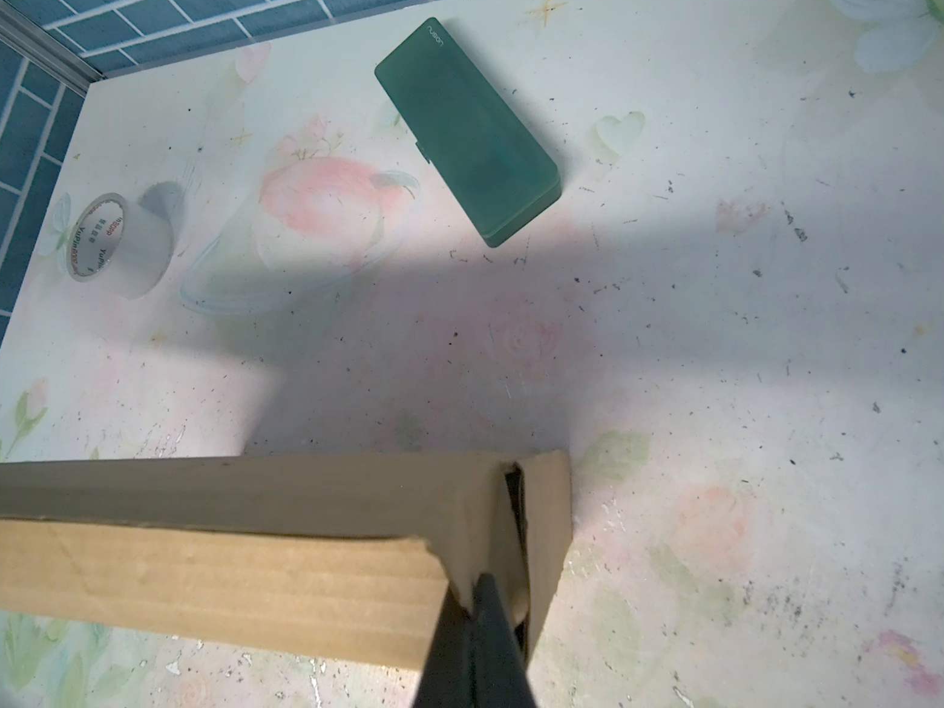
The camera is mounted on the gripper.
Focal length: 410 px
If the white tape roll were slid sideways to the farther side edge of the photo, which edge would it reach, left or right?
Right.
If my eyes are on the white tape roll and I'm where the camera is, should I glance left or right to spot the dark green block @ <495, 167>?
Right.
